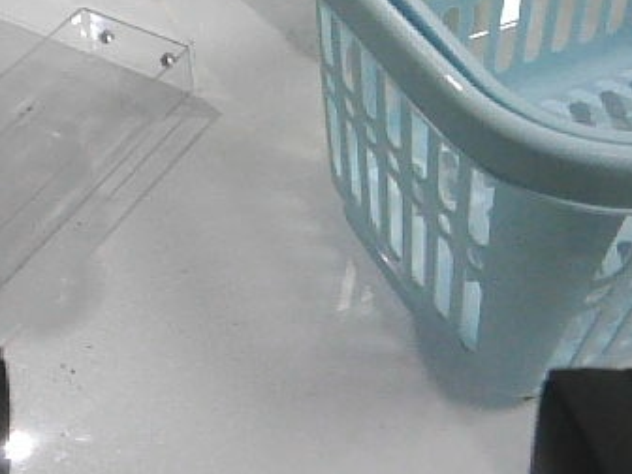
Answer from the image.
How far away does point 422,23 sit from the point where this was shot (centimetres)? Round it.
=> 29
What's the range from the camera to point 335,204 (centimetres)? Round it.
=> 49
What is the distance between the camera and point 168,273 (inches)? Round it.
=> 18
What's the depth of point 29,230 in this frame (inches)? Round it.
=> 19
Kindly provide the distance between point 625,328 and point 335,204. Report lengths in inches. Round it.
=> 6
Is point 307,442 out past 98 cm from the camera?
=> no
